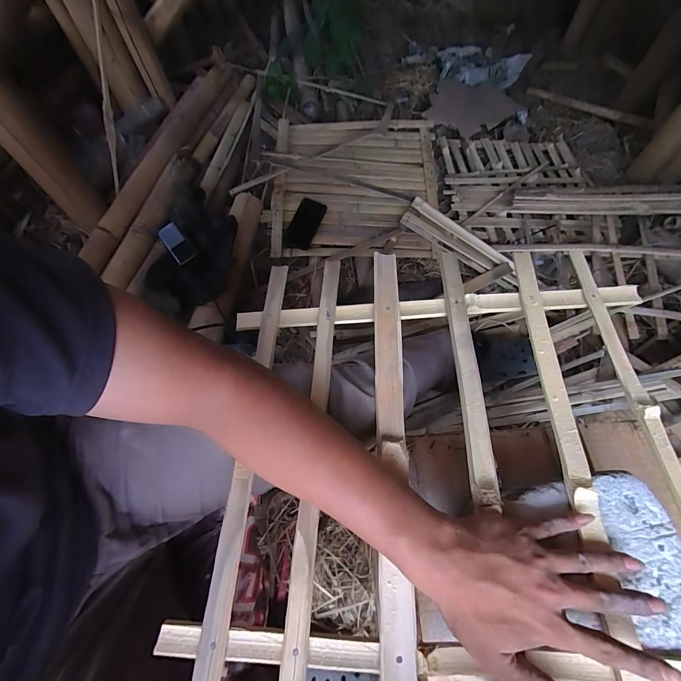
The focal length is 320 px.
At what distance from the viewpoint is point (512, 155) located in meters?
1.186

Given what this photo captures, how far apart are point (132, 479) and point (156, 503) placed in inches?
1.55

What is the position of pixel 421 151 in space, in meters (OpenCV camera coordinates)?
(0.258, -0.602, 1.031)

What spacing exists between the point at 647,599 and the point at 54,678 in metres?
0.508

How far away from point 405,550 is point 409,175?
3.432ft

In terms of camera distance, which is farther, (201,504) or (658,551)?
(201,504)

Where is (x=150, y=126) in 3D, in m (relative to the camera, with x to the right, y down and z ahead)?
(-0.634, -0.713, 1.077)

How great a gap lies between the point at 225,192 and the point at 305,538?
1.006 meters

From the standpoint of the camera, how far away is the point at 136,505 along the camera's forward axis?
362 mm

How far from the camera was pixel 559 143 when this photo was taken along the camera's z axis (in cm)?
124.5

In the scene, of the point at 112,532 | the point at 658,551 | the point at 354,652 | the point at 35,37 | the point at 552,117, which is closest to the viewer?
the point at 354,652

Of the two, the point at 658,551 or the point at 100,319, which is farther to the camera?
the point at 658,551

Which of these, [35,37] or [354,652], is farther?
[35,37]

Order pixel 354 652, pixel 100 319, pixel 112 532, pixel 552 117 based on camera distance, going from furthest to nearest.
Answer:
pixel 552 117 > pixel 112 532 > pixel 354 652 > pixel 100 319

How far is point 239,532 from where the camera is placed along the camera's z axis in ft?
0.966

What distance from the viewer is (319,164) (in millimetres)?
1016

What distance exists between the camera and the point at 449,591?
25.1 centimetres

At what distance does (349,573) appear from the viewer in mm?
623

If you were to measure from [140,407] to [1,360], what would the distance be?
8.1 cm

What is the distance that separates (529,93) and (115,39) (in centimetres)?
160.1

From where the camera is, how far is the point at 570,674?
0.839 feet

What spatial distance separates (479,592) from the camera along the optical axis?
0.249m

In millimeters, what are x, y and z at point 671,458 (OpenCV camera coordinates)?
(327, 117, 320)
